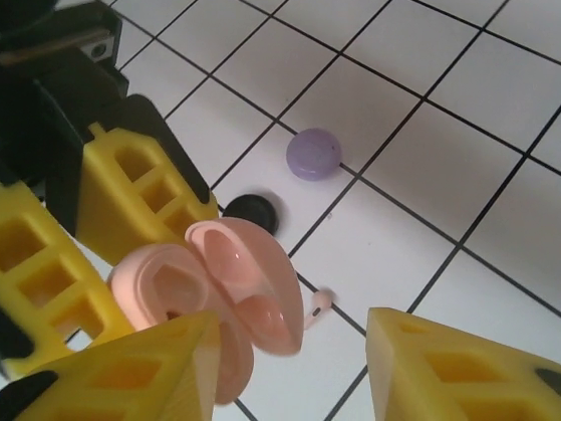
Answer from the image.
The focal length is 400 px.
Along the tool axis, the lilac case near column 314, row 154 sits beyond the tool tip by twenty-five centimetres.
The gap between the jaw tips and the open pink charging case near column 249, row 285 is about two centimetres.
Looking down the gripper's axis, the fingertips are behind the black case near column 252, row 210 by twenty-two centimetres.
